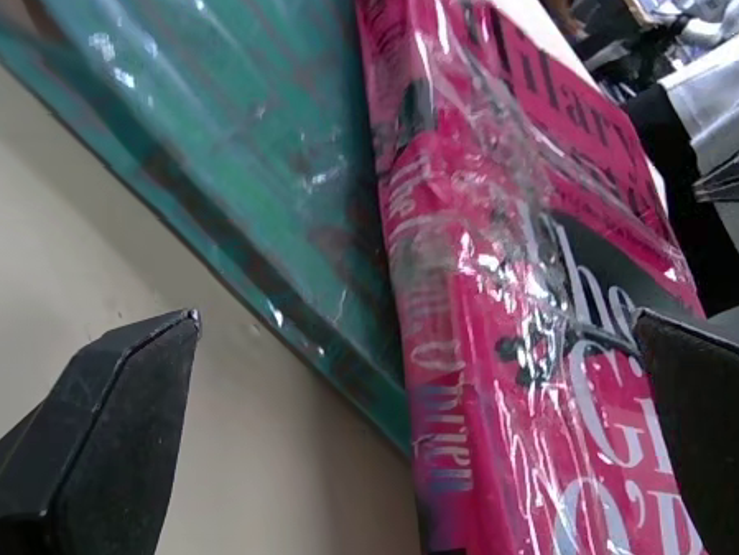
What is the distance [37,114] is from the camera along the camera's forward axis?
14.7 cm

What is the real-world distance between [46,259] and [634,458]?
150 millimetres

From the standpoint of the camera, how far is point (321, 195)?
0.586 feet

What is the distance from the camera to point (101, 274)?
0.463 feet

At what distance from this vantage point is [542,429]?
0.148 m

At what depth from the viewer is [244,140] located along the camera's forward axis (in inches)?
6.38

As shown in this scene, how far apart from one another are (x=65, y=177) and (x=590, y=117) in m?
0.219

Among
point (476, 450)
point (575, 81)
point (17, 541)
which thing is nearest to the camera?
point (17, 541)

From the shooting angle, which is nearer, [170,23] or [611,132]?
[170,23]

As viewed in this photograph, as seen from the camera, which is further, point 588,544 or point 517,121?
point 517,121

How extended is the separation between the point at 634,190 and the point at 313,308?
0.608 feet

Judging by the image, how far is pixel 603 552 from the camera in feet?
0.469

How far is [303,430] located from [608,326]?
3.85 inches

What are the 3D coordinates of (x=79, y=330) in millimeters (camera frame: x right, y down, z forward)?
(-59, 11, 131)

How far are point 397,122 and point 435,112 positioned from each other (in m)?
0.011

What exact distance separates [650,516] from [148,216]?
14.5cm

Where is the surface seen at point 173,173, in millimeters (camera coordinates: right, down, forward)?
(-43, -23, 143)

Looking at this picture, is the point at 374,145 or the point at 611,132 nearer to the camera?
the point at 374,145

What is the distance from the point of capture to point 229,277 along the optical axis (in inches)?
6.08

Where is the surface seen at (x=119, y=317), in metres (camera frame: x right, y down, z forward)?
(-0.053, 0.008, 0.137)

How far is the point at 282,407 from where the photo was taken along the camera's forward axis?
16.2cm

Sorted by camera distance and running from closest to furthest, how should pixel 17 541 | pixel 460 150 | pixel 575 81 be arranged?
pixel 17 541
pixel 460 150
pixel 575 81

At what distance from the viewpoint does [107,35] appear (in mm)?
140
